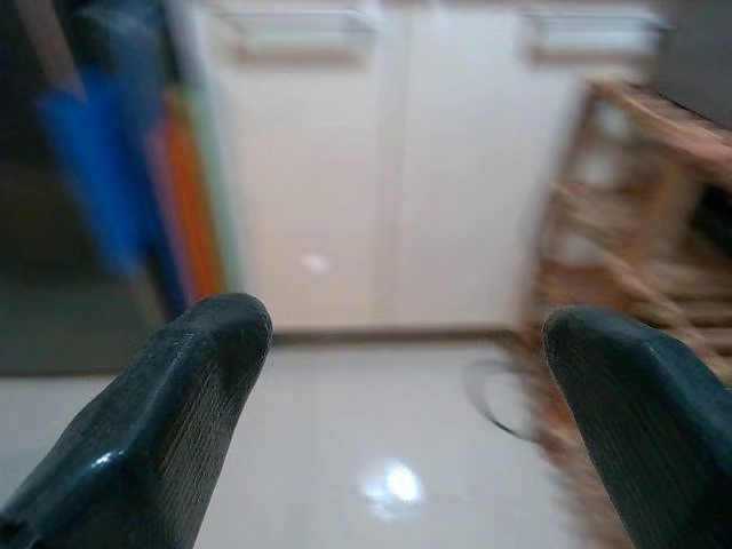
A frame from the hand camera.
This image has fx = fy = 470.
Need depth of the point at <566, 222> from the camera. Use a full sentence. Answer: Relative to the camera, the point at <566, 222> sits at a depth of 81.3 cm.
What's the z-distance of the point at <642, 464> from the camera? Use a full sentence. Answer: Looking through the camera, the point at <642, 464> is about 7.0 cm away.
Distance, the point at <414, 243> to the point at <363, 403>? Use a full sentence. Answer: The point at <363, 403> lies at a distance from the point at <414, 243> of about 34.1 cm.
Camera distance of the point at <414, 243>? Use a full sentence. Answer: The camera is separated from the point at <414, 243> by 87.5 cm.
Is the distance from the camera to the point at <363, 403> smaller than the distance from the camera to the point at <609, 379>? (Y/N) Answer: N
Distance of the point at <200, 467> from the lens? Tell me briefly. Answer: The point at <200, 467> is at a depth of 7.2 cm.
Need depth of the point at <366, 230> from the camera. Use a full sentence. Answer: The distance between the camera and the point at <366, 230> comes out to 85.3 cm.
